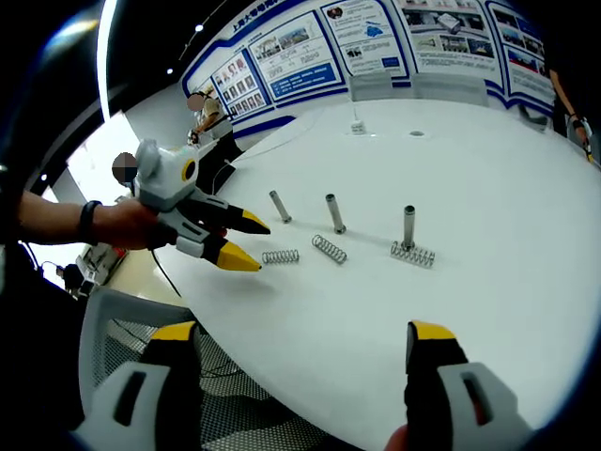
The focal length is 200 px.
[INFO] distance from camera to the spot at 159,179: 161 millimeters
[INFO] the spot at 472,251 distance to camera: 169 millimeters
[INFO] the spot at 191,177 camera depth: 201 millimeters
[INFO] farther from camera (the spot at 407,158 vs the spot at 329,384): the spot at 407,158
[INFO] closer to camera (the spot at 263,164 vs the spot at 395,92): the spot at 263,164
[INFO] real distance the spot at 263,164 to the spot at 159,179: 447 millimeters
